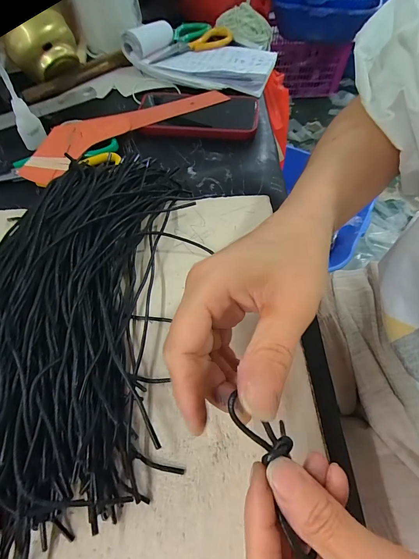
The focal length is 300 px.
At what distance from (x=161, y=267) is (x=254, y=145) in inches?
8.84

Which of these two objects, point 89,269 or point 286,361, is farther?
point 89,269

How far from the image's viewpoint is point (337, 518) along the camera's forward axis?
0.388 ft

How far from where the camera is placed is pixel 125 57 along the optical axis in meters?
0.463

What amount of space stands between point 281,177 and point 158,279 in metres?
0.209

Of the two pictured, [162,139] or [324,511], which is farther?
[162,139]

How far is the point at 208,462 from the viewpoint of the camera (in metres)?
0.190

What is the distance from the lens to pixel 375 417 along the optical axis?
0.298 m

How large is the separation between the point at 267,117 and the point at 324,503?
449mm

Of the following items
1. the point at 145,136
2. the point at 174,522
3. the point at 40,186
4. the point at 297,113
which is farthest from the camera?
the point at 297,113

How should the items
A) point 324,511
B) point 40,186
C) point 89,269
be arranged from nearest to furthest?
1. point 324,511
2. point 89,269
3. point 40,186

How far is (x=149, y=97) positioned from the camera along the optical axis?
42.7 centimetres

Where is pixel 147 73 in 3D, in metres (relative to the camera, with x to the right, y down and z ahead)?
(-0.098, -0.325, 0.470)

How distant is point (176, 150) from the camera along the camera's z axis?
391 millimetres

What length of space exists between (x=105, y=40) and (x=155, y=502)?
0.663 meters

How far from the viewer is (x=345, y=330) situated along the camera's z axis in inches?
13.35

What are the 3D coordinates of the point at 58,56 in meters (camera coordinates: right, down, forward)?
(-0.218, -0.322, 0.430)

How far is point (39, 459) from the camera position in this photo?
174 mm

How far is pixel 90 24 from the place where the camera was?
0.497 m

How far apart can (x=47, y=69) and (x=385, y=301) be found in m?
0.544

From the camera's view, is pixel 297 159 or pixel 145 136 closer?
pixel 145 136

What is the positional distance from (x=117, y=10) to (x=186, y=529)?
2.270ft

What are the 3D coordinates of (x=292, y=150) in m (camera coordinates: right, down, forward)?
(0.356, -0.551, 1.278)
